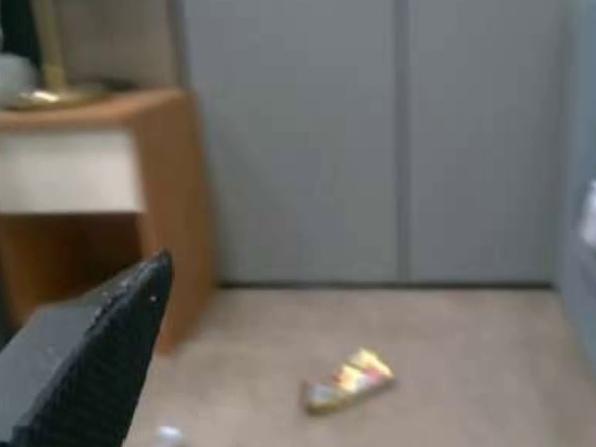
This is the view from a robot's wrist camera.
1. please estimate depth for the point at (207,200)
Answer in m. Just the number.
1.48
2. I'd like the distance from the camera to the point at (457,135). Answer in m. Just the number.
1.33
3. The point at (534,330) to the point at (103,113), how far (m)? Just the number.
1.12
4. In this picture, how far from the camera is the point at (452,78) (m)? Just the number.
1.29
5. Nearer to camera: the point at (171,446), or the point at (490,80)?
point at (171,446)
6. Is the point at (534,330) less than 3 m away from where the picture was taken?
yes
